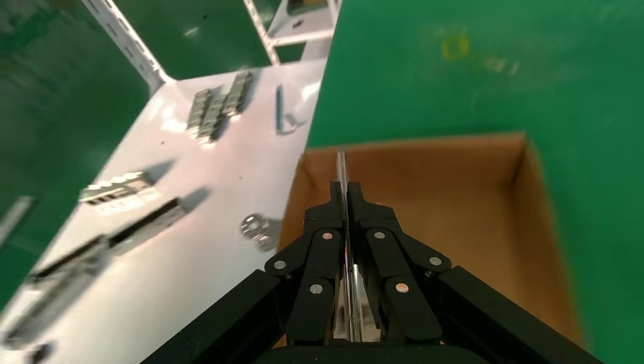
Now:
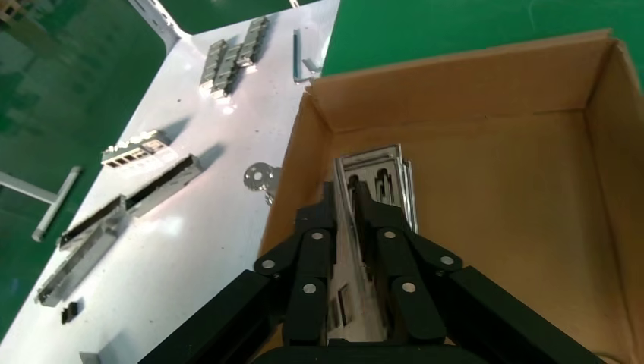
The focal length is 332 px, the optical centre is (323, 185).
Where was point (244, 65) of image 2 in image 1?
[229, 114]
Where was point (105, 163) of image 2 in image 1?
[84, 201]
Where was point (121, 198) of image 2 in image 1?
[102, 237]
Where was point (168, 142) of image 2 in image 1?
[151, 183]
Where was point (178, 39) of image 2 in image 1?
[163, 83]
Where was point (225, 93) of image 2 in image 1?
[211, 139]
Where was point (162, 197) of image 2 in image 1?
[145, 237]
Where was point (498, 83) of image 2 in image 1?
[450, 166]
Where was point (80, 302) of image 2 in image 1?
[51, 345]
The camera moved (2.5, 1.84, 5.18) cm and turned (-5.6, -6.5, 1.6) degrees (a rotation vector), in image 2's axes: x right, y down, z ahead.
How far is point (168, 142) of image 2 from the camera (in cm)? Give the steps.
Same point in image 1: (151, 183)
Lens distortion: small
Without the rotation = (151, 183) rotated by (5.6, 6.5, -1.6) degrees = (195, 155)
Parallax in x = 195 − 168 = 27 px
Pixels from centre = 195 − 323 = -128 px
Depth = (focal length × move right − pixels from centre × move ahead) / parallax = (332 × 2.5 − (-128) × 5.18) / 27 = (830 − (-663.04)) / 27 = 1493.04 / 27 = 55.3 cm
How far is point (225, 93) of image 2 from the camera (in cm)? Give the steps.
Same point in image 1: (211, 139)
Lens distortion: small
Without the rotation = (211, 139) rotated by (5.6, 6.5, -1.6) degrees = (248, 110)
Parallax in x = 248 − 225 = 23 px
Pixels from centre = 248 − 323 = -75 px
Depth = (focal length × move right − pixels from centre × move ahead) / parallax = (332 × 2.5 − (-75) × 5.18) / 23 = (830 − (-388.5)) / 23 = 1218.5 / 23 = 53.0 cm
